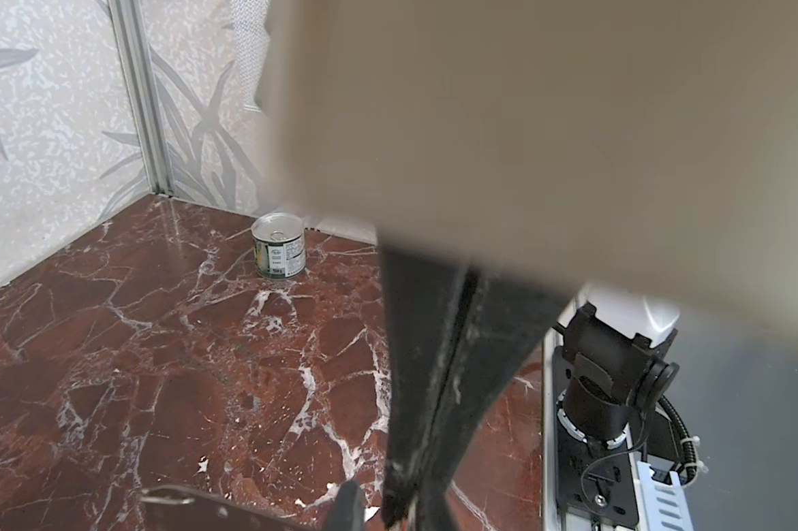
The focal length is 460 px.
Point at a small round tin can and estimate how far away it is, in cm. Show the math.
Location: (277, 231)
Opposite edges: (276, 211), (280, 278)
Size in the image = sqrt((280 - 276)^2 + (278 - 211)^2) = 67 px
True size ≈ 9.3 cm
Distance from the camera = focal length * true size / size in the image = 460 * 9.3 / 67 = 63.9 cm
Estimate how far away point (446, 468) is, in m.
0.095
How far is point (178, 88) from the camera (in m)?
0.810
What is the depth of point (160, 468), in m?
0.427
